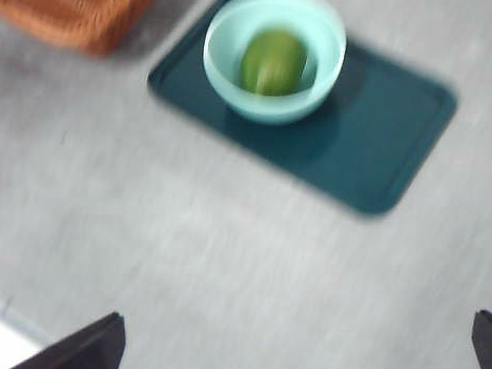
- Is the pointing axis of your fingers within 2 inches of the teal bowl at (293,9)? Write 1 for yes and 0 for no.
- 0
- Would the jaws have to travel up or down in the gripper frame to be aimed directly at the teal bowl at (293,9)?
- Up
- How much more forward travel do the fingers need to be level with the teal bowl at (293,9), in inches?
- Approximately 14.2 inches
